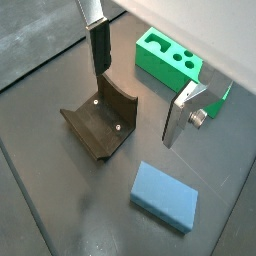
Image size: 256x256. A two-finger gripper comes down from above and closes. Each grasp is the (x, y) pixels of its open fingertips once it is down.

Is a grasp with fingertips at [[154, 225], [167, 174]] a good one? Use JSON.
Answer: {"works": true}

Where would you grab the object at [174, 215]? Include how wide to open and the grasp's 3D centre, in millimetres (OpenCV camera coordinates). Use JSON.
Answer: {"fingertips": [[154, 230], [169, 172]], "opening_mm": 83, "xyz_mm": [66, 93, 272]}

